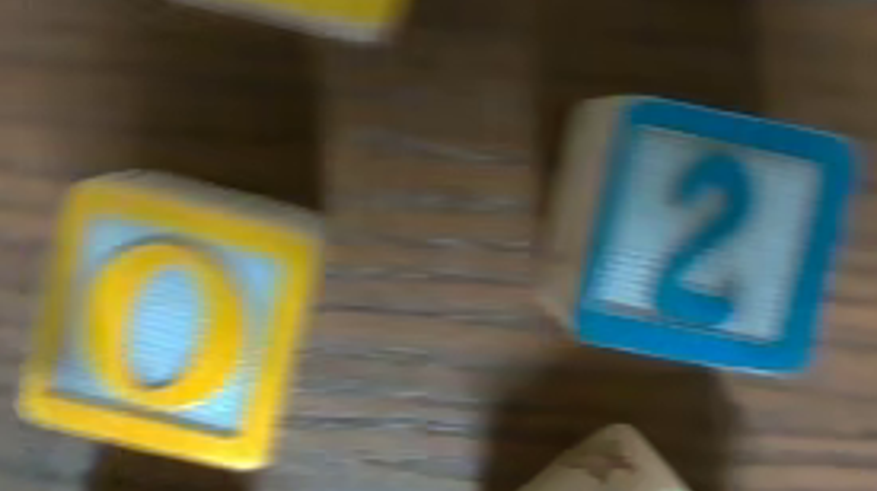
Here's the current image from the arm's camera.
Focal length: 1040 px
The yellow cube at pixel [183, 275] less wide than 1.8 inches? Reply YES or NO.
YES

